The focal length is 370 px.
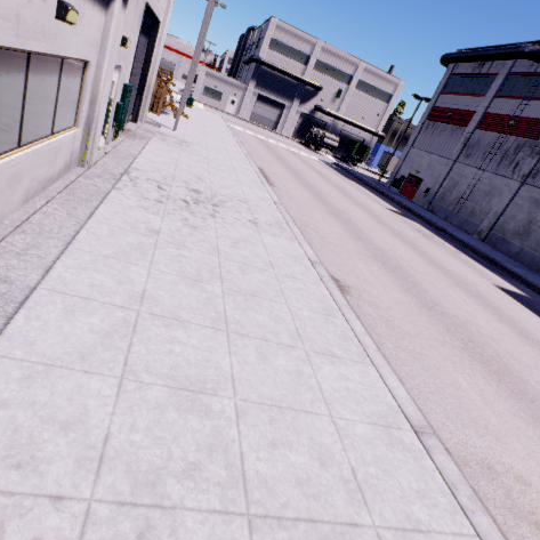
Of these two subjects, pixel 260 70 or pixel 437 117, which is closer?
pixel 437 117

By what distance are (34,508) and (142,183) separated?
8.40 meters

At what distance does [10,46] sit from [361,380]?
21.0 ft

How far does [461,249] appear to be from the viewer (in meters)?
23.5

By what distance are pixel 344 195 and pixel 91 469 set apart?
2382 centimetres

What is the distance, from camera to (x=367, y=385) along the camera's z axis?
5.41 meters

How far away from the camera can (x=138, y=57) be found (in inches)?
593

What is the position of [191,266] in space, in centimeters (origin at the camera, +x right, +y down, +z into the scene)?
(-143, -6, 650)

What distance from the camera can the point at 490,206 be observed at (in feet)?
98.8

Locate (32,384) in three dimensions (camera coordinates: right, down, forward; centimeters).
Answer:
(-218, 104, 322)

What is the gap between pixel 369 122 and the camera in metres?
65.7

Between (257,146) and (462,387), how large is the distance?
1108 inches

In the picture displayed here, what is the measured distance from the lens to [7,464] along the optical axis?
8.48 ft

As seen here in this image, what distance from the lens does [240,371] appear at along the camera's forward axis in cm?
455

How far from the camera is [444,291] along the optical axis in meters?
12.9

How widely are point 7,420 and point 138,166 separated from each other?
940 cm

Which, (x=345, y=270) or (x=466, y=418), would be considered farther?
(x=345, y=270)

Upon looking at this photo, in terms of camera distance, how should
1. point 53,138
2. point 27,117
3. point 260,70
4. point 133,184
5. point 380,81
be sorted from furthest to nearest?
point 380,81 → point 260,70 → point 133,184 → point 53,138 → point 27,117

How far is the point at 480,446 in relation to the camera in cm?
568

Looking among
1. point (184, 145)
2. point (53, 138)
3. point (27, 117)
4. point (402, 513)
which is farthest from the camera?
point (184, 145)

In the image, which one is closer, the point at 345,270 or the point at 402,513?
the point at 402,513

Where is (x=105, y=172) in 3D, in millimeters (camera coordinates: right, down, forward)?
(-4472, -2631, 9642)

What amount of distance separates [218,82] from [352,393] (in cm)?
6278
